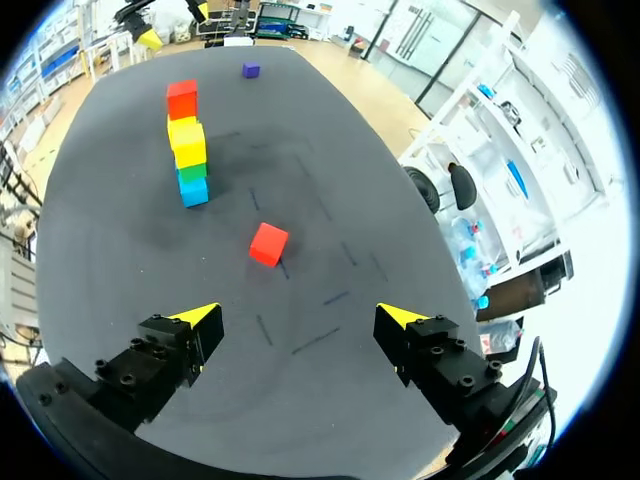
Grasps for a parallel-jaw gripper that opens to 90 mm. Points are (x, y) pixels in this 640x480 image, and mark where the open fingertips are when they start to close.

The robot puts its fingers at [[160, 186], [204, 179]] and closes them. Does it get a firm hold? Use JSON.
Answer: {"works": false, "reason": "misses"}

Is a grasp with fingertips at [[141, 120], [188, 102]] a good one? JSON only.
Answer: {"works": false, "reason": "finger_hits_object"}

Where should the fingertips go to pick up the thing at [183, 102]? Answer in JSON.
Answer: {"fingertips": [[162, 110], [216, 137]]}

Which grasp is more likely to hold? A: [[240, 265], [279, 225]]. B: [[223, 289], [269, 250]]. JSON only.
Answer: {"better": "A", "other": "finger_hits_object"}

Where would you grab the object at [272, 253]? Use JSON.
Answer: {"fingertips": [[245, 238], [288, 258]]}

